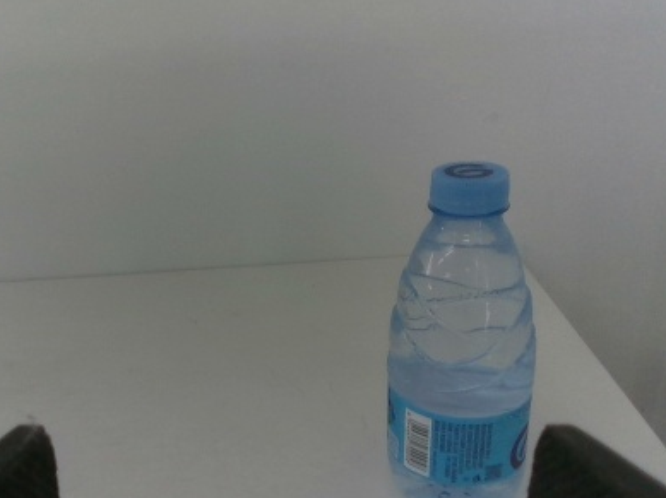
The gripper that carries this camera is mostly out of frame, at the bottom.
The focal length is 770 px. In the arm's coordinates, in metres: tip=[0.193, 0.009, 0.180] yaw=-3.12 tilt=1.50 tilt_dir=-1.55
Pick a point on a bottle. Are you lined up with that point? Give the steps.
Bottle: pixel (463, 339)
Where the gripper would land if it went straight down: below the image
Offset right in the image ≈ 0.081 m
Offset up in the image ≈ 0.198 m
Image right, in the arm's axes = (cos(yaw), sin(yaw)) = (cos(-3.12), sin(-3.12)) = (-1.000, -0.022)
Image up, in the arm's axes = (-sin(yaw), cos(yaw)) = (0.022, -1.000)
Move = offset right × image right + offset up × image up = 0.081 × (-1.000, -0.022) + 0.198 × (0.022, -1.000) = (-0.077, -0.200) m
Target = tip + move = (0.193, 0.009) + (-0.077, -0.200) = (0.116, -0.191) m
Distance to move = √((-0.077)² + (-0.200)²) = 0.214 m
Lined up (within 0.02 m)? 0.214 ≥ 0.02, so no
